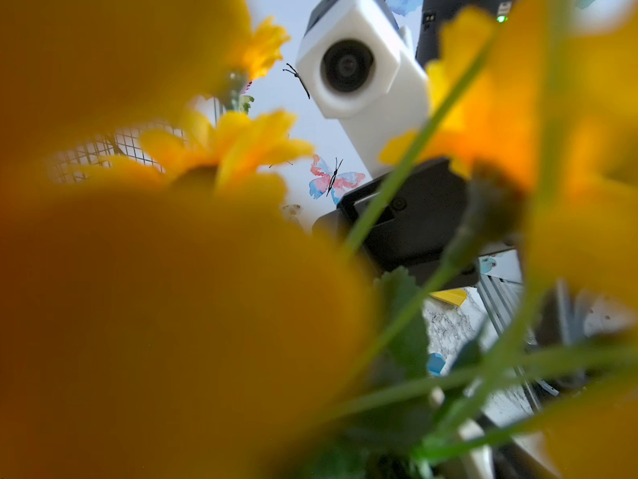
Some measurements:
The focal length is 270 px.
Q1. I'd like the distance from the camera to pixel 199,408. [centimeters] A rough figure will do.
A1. 6 centimeters.

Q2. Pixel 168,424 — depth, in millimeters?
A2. 59 millimeters.

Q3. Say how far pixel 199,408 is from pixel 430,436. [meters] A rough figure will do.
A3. 0.06 meters.

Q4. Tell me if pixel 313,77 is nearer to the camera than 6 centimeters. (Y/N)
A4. N.

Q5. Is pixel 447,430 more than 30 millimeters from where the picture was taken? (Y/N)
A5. Y.

